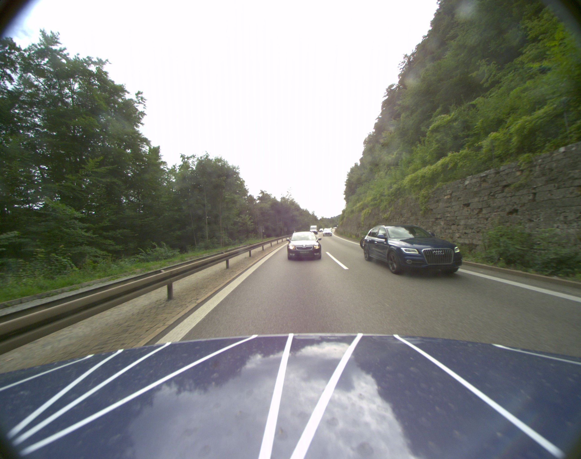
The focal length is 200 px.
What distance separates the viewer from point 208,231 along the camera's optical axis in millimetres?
25351

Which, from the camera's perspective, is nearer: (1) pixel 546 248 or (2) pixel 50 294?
(1) pixel 546 248

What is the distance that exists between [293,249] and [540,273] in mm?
9112

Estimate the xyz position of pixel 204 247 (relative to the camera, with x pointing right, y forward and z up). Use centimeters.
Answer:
(-1049, 2446, -193)

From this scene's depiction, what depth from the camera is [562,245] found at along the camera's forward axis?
5.78 meters

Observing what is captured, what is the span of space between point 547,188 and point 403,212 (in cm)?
925

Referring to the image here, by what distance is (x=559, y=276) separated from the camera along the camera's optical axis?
5.38m

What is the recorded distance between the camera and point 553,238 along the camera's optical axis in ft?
19.7

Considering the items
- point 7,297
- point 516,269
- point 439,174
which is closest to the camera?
point 516,269

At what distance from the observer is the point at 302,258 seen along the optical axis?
11830 millimetres

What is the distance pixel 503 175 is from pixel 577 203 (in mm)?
2816

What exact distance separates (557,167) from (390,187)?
13.3m

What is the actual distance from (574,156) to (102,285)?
729 inches

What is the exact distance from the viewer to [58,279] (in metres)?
10.1

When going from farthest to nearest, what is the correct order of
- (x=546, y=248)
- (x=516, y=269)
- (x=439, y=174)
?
(x=439, y=174), (x=516, y=269), (x=546, y=248)

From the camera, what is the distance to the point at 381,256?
7.95 m

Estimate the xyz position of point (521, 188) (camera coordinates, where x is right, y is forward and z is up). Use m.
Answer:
(8.15, 7.22, 1.54)

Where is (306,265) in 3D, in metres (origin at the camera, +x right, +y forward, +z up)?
(0.71, 9.41, -1.57)

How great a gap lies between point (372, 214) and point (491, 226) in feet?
53.4

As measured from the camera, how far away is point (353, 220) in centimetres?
3546

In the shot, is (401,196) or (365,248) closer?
(365,248)

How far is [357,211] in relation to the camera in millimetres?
34950

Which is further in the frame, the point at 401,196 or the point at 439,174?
the point at 401,196
